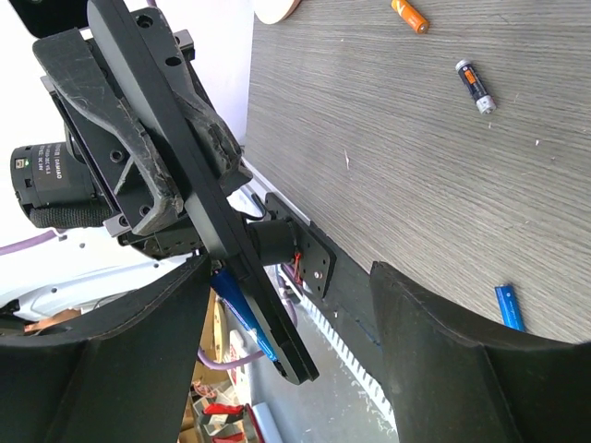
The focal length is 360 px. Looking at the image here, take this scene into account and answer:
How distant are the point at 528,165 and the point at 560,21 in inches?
3.18

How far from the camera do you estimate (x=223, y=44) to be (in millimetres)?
618

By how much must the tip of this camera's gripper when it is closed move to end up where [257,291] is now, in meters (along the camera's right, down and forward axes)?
(-0.011, 0.006, -0.025)

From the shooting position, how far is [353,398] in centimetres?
42.3

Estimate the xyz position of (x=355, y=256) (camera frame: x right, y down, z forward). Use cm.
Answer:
(6.4, 3.8, 39.6)

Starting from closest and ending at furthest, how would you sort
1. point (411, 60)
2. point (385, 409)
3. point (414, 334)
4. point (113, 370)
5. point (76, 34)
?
point (113, 370), point (414, 334), point (76, 34), point (411, 60), point (385, 409)

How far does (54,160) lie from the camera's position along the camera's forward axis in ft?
0.79

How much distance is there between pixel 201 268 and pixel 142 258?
24.2cm

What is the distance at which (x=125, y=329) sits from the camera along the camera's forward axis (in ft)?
0.24

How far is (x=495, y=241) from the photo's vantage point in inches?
9.80

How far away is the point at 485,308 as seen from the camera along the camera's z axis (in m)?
0.26

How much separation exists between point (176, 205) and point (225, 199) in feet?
0.07

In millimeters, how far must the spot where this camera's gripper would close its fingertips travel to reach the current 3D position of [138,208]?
80

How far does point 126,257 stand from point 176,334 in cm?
26.2

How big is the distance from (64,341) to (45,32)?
0.20m

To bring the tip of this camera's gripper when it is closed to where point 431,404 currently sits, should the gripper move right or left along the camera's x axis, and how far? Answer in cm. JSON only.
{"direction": "right", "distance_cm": 3.3}

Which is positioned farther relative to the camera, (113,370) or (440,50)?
(440,50)

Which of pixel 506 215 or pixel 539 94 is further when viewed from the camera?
pixel 506 215

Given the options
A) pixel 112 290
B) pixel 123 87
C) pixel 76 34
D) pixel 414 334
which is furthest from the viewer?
pixel 112 290

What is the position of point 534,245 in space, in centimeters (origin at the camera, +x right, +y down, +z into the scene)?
(15.0, 1.6, 22.6)

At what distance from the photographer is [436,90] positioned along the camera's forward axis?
280 mm

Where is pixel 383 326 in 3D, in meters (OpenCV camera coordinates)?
(0.030, 0.036, 0.123)

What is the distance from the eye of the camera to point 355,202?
38.7 centimetres

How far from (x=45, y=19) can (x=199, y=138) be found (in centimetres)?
13.9

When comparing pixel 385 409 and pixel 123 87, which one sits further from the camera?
pixel 385 409

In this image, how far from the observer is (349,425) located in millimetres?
435

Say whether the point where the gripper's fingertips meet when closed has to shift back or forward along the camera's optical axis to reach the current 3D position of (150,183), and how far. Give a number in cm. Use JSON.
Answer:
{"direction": "back", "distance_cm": 3.9}
